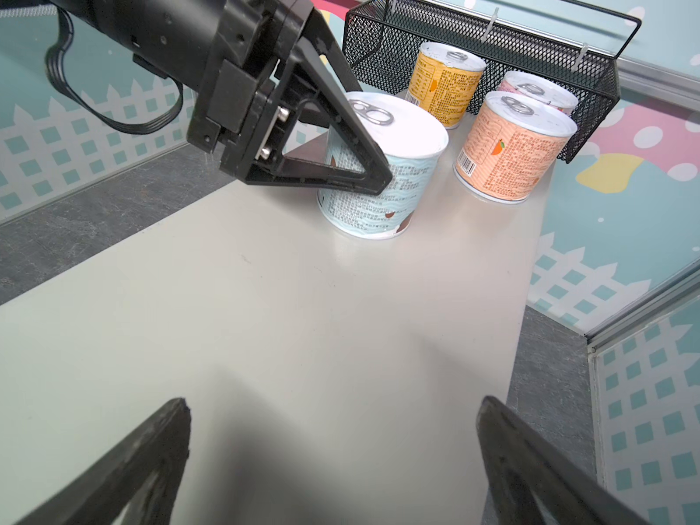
Estimate the distance that separates the spot at pixel (378,204) and the spot at pixel (474,81).
(A) 231 millimeters (B) 151 millimeters
A

Estimate the distance that separates the spot at pixel (418,271) and the spot at pixel (555,384).
(A) 266 millimeters (B) 1194 millimeters (C) 564 millimeters
C

Estimate the distance that separates the spot at pixel (429,359) and the spot at pixel (125,368).
(A) 140 millimeters (B) 221 millimeters
A

Which has more distance from the camera: the spot at pixel (429,359) or the spot at pixel (418,271)?
(A) the spot at pixel (418,271) (B) the spot at pixel (429,359)
A

Say which is more distant from the camera: the spot at pixel (125,368) or the spot at pixel (555,384).
(A) the spot at pixel (125,368) (B) the spot at pixel (555,384)
B

What is the depth value of the spot at pixel (586,466)?
(A) 509 millimeters (B) 312 millimeters (C) 192 millimeters
A

Need the farther of the spot at pixel (378,204) and the spot at pixel (474,81) from the camera.
(A) the spot at pixel (378,204) (B) the spot at pixel (474,81)
B

